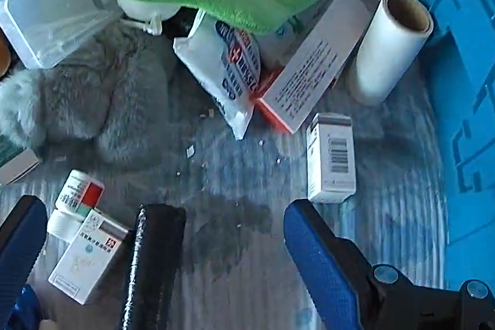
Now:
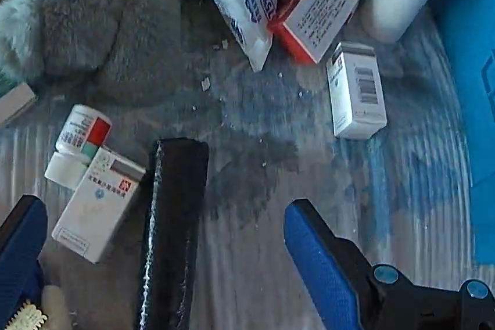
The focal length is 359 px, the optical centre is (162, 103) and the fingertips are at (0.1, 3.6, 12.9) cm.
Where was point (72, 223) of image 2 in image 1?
[66, 271]
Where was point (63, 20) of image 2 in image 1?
[61, 98]
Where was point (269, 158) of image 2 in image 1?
[244, 221]
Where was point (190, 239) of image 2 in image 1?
[163, 292]
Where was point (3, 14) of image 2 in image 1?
[10, 90]
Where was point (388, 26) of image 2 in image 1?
[371, 90]
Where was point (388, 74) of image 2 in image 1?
[369, 137]
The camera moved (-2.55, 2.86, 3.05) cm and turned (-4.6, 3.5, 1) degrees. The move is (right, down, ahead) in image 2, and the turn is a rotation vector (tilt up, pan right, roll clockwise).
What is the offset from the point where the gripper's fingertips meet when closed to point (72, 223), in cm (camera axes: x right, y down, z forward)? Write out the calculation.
Same point in image 1: (66, 271)
Lens distortion: too large to triangulate
Depth ~ 19.1 cm
Right of the camera ~ -5.1 cm
Down from the camera ~ 6.8 cm
From the fingertips = (right, down, depth) - fingertips = (-5.1, 6.8, 19.1) - (0.1, 3.6, 12.9) = (-5.2, 3.2, 6.2) cm
Between the fingers? no
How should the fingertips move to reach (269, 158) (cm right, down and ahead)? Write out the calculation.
Same point in image 1: (244, 221)
Lens distortion: small
Without the rotation = (244, 221) rotated by (4.6, -3.5, -1) degrees = (221, 187)
Parallax in x = 221 - 269 = -48 px
Pixels from centre = 221 - 162 = 59 px
Depth = (focal length * move right - pixels from centre * move ahead) / parallax = (359 * (-2.55) - 59 * 3.05) / (-48) = (-915.45 - 179.95) / (-48) = -1095.4 / (-48) = 22.8 cm
Right of the camera ~ 7.1 cm
Down from the camera ~ 3.6 cm
From the fingertips = (right, down, depth) - fingertips = (7.1, 3.6, 22.8) - (0.1, 3.6, 12.9) = (7.0, 0.0, 9.9) cm
Between the fingers? no
